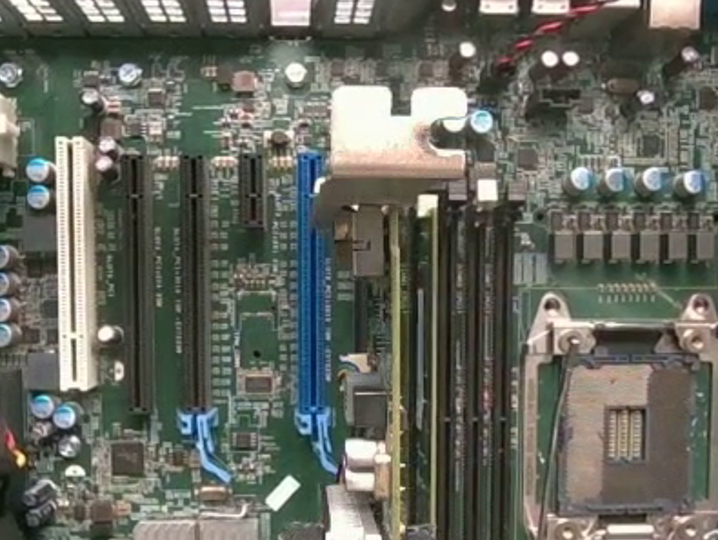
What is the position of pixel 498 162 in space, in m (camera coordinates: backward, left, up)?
(-0.265, -0.050, 0.038)

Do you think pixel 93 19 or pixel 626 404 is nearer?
pixel 93 19

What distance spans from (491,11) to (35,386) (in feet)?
0.666

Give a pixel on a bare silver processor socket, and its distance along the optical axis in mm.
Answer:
[631,433], 265 mm

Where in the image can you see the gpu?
(366, 433)

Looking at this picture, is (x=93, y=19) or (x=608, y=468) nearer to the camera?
(x=93, y=19)

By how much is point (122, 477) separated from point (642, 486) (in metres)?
0.191

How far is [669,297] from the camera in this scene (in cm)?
26.9

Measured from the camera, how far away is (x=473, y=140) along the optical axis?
264 mm

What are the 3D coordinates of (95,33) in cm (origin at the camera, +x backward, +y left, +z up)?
(-25.1, 9.2, 8.2)

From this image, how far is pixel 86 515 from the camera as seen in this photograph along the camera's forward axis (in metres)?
0.246

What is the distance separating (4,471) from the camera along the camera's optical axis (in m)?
0.193

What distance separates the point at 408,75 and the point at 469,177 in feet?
0.140

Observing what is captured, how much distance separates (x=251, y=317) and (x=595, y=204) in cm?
13.1

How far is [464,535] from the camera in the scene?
0.838 ft

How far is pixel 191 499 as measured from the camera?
0.250m

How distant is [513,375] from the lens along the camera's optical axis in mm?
262

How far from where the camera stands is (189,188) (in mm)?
247

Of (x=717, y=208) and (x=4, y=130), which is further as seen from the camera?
(x=717, y=208)
